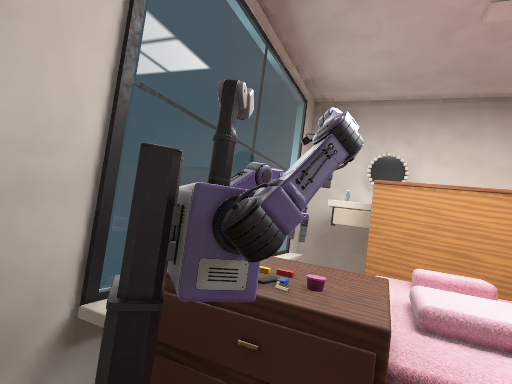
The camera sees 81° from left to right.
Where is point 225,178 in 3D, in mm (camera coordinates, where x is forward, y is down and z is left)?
(775, -35, 79)

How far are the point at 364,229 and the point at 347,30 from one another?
2.326 metres

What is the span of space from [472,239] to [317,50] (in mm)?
2286

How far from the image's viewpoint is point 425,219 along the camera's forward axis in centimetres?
288.2

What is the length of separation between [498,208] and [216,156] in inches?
116.29

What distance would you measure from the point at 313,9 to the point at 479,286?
2.472 meters

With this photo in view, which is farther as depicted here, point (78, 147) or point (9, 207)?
point (78, 147)

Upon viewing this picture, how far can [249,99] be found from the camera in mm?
843

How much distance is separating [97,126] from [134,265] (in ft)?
2.685

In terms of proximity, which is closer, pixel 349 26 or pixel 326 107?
pixel 349 26

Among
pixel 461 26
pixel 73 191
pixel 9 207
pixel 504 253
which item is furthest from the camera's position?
pixel 504 253

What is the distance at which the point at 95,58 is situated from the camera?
117.9 centimetres

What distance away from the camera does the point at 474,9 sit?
2171 millimetres

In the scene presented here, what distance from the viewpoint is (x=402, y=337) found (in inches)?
51.63

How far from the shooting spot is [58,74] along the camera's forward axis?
1.058m

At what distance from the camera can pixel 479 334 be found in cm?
130.4

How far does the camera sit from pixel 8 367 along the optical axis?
1.001 m

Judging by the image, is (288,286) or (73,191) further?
(288,286)

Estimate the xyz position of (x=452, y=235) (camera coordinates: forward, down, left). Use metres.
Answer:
(2.781, 0.403, -1.819)

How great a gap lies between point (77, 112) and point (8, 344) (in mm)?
830

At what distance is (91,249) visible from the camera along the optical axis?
1215mm

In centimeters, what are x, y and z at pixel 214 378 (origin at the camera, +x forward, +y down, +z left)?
(123.6, 76.7, 17.1)

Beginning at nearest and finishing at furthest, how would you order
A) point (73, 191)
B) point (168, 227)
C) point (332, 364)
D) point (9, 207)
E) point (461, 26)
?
point (168, 227)
point (9, 207)
point (332, 364)
point (73, 191)
point (461, 26)
